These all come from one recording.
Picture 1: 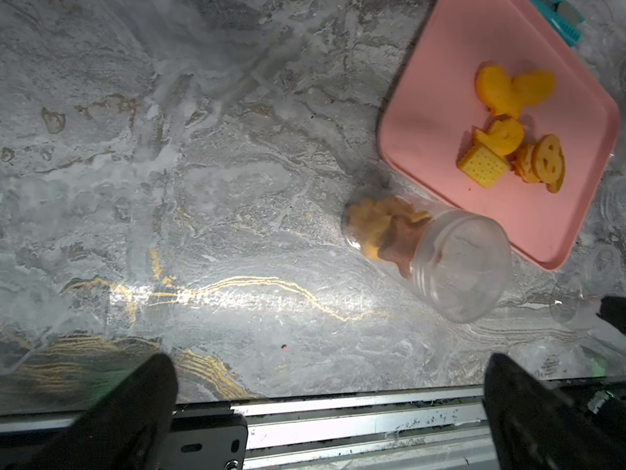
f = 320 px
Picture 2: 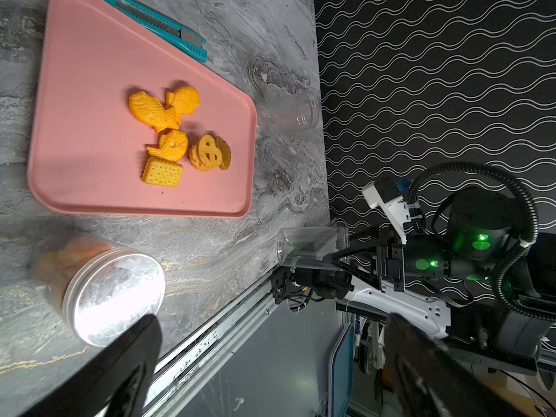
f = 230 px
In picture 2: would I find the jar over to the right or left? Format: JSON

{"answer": "left"}

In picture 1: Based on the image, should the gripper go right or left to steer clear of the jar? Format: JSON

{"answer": "left"}

